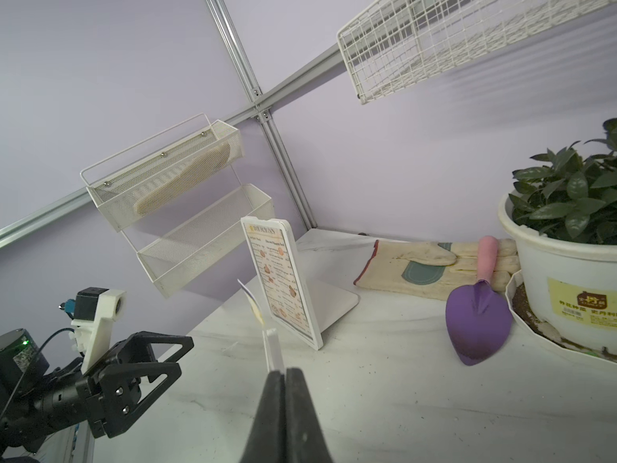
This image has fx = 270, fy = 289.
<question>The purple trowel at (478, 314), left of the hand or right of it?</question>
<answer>right</answer>
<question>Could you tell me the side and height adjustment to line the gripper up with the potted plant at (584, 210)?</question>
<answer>249 mm to the right, then 4 mm up</answer>
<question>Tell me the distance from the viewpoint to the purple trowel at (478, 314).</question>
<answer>348 mm</answer>
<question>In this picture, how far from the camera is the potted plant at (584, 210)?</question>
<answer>221 mm</answer>
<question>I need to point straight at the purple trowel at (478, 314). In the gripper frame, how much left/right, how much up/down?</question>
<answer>254 mm to the right, then 157 mm down</answer>
